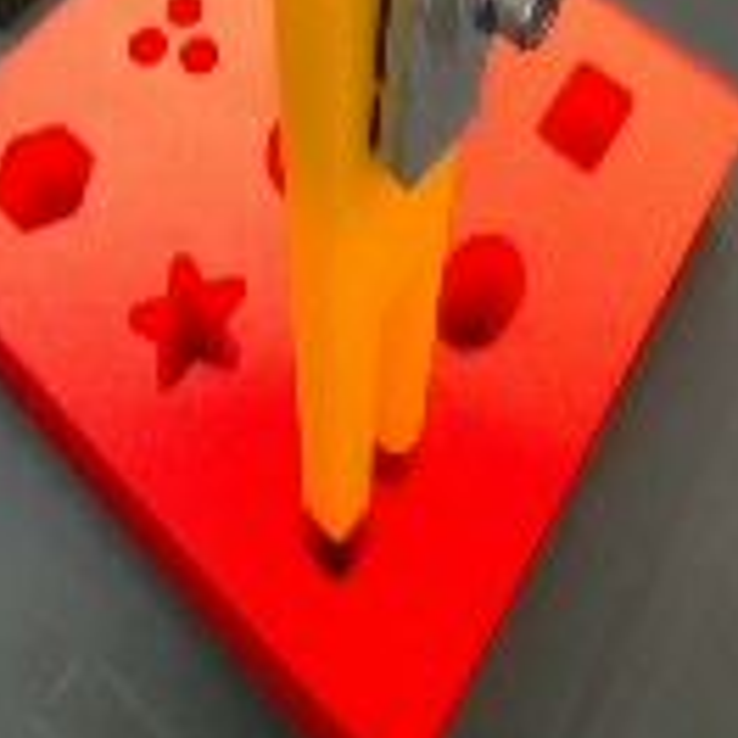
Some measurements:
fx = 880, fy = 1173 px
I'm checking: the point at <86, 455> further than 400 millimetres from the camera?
no
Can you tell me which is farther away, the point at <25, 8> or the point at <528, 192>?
point at <25, 8>
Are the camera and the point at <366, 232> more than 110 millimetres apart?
yes
